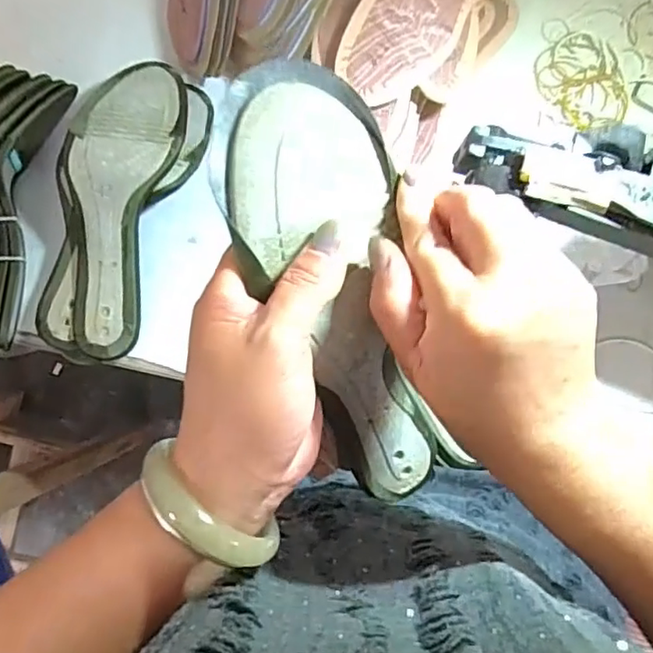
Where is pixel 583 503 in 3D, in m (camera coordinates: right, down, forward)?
(0.106, 0.073, 0.246)

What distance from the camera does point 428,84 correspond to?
481 mm

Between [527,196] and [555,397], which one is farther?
[527,196]

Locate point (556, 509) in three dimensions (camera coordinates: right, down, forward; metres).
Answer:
(0.097, 0.077, 0.252)

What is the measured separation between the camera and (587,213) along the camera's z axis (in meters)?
0.381

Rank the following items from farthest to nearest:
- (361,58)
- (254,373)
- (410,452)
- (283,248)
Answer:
(361,58) → (410,452) → (283,248) → (254,373)

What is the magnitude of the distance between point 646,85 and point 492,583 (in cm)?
50.9

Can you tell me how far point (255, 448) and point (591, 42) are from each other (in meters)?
0.527

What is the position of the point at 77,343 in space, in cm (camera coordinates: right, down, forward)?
(-21.8, 1.5, 52.2)

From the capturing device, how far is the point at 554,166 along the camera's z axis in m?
0.372

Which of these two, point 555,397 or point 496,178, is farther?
point 496,178

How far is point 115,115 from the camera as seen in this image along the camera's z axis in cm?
49.3

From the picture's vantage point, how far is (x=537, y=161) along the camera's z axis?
372mm

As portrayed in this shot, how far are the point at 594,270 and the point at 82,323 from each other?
1.512ft

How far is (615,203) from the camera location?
1.217ft

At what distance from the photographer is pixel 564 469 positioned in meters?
0.243

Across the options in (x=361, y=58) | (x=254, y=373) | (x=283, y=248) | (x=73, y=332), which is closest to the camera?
(x=254, y=373)

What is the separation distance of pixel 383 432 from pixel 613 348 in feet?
1.049

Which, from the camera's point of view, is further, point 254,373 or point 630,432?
point 630,432

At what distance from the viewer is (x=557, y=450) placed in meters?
0.241

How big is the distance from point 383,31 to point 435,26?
4.2 centimetres

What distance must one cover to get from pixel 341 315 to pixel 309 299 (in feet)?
0.101

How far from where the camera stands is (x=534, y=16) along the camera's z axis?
0.555 m
